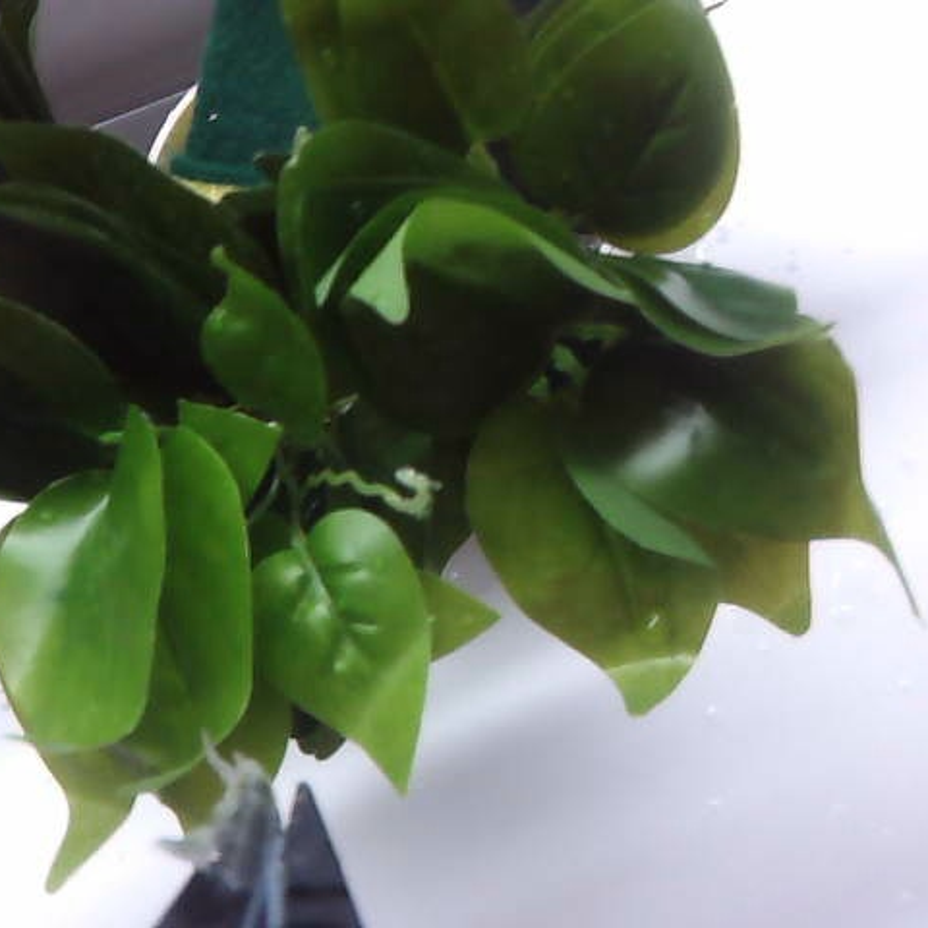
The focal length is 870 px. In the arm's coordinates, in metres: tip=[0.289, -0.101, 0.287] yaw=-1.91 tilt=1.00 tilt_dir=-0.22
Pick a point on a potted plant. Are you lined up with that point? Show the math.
Potted plant: at (580, 426)
Spot straight below the gripper: (464, 900)
Gap right in the picture ≈ 0.041 m
Gap up in the picture ≈ 0.078 m
Picture right, in the arm's axes = (cos(yaw), sin(yaw)) = (cos(-1.91), sin(-1.91)) = (-0.333, -0.943)
Picture up, in the arm's axes = (-sin(yaw), cos(yaw)) = (0.943, -0.333)
Move = gap right × picture right + gap up × picture up = 0.041 × (-0.333, -0.943) + 0.078 × (0.943, -0.333) = (0.060, -0.065) m
New position = tip + move = (0.289, -0.101) + (0.060, -0.065) = (0.349, -0.166) m
Length of the move = √(0.060² + (-0.065)²) = 0.088 m
Lined up (within 0.02 m)? 0.088 ≥ 0.02, so no
